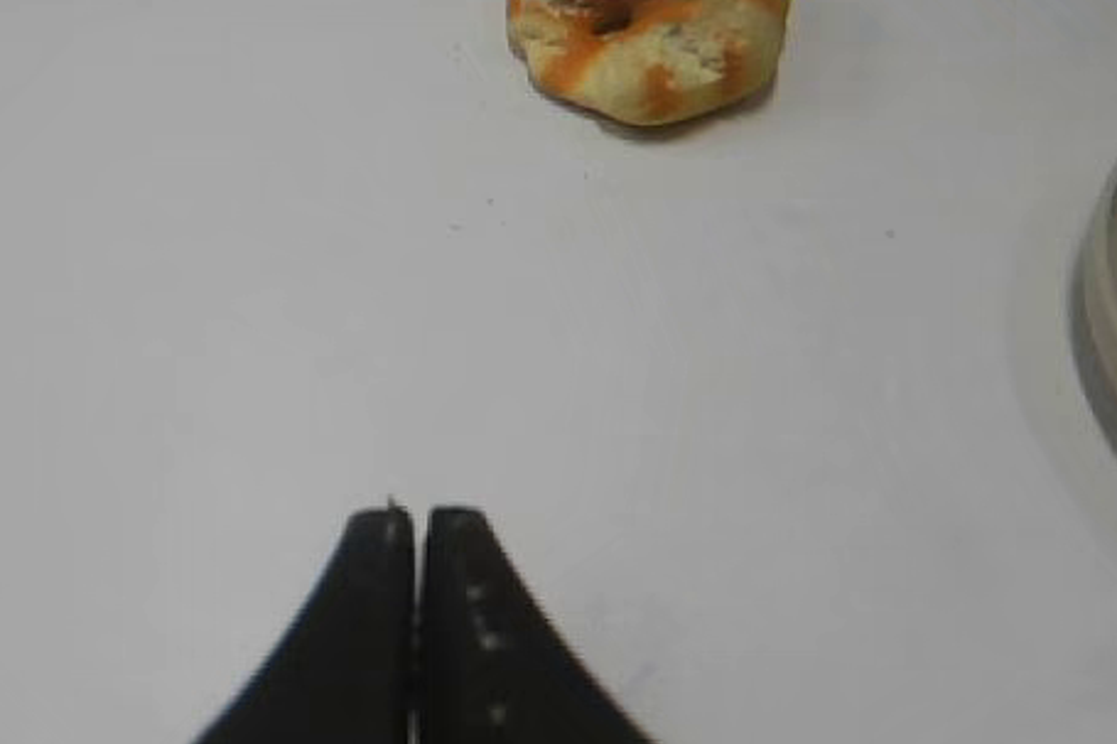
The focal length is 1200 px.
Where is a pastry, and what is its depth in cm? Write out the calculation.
Pixel: (654, 1)
Edges: (506, 9), (791, 9)
Size in the image = 791 - 506 = 285 px
Real size ≈ 9.4 cm
Depth = focal length × real size / size in the image = 1200 × 9.4 / 285 = 39.6 cm
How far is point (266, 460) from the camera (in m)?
0.334
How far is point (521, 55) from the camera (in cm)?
43.1
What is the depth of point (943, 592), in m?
0.310
